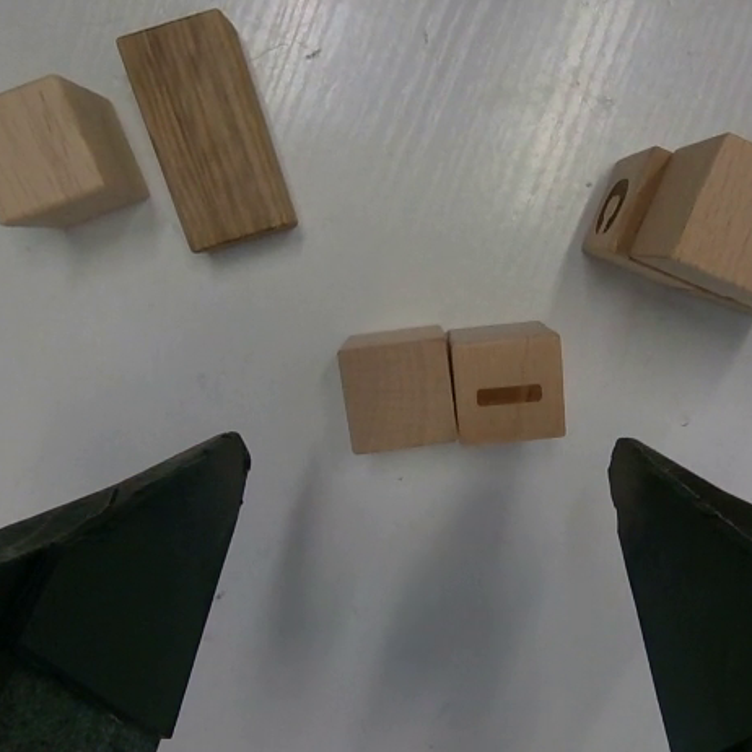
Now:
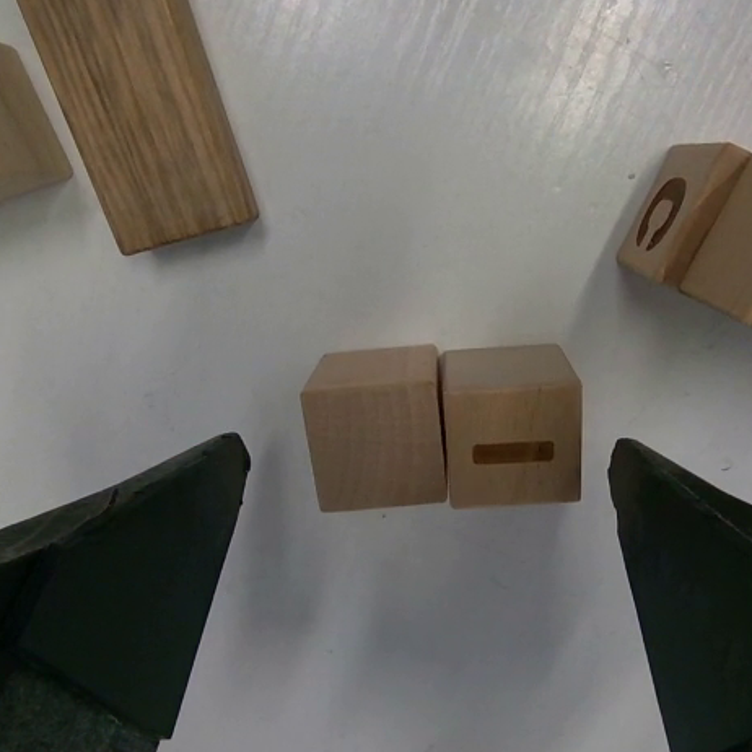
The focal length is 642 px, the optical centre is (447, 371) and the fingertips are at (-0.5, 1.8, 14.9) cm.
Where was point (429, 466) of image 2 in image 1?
[442, 410]
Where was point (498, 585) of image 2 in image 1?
[502, 539]
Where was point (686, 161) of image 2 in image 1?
[627, 167]
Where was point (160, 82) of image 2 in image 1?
[228, 118]
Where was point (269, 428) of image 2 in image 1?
[300, 403]
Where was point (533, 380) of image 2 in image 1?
[522, 334]
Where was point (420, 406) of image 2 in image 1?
[433, 359]
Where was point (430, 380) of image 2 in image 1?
[441, 337]
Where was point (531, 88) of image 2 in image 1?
[507, 120]
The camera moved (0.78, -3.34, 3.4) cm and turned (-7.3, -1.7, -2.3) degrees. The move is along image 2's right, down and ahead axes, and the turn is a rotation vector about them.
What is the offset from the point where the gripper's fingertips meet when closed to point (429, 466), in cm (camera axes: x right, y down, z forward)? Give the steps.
In image 1: (442, 410)
Lens distortion: small
With the camera's turn undone = (442, 410) rotated by (7.3, 1.7, 2.3) degrees = (461, 328)
Parallax in y = 328 − 466 = -138 px
Pixels from centre = 328 − 371 = -43 px
Depth = (focal length × move down − pixels from centre × move ahead) / parallax = (642 × (-3.34) − (-43) × 3.4) / (-138) = (-2144.28 − (-146.2)) / (-138) = -1998.08 / (-138) = 14.5 cm
Right of the camera = (x − centre x) × depth / focal length = (429 − 447) × 14.5 / 642 = -0.4 cm
Down from the camera = (y − centre y) × depth / focal length = (466 − 371) × 14.5 / 642 = 2.1 cm
Offset = (right, down, depth) − fingertips = (-0.4, 2.1, 14.5) − (-0.5, 1.8, 14.9) = (0.1, 0.3, -0.4) cm
Would the fingertips close on that exact spot? yes
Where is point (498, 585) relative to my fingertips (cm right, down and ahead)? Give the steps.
In image 1: (502, 539)
Lens distortion: small
With the camera's turn undone = (502, 539) rotated by (7.3, 1.7, 2.3) degrees = (515, 457)
Parallax in y = 457 − 585 = -128 px
Pixels from centre = 457 − 371 = 86 px
Depth = (focal length × move down − pixels from centre × move ahead) / parallax = (642 × (-3.34) − 86 × 3.4) / (-128) = (-2144.28 − 292.4) / (-128) = -2436.68 / (-128) = 19.0 cm
Right of the camera = (x − centre x) × depth / focal length = (498 − 447) × 19.0 / 642 = 1.5 cm
Down from the camera = (y − centre y) × depth / focal length = (585 − 371) × 19.0 / 642 = 6.3 cm
Offset = (right, down, depth) − fingertips = (1.5, 6.3, 19.0) − (-0.5, 1.8, 14.9) = (2.0, 4.5, 4.1) cm
Would the fingertips close on that exact spot? no
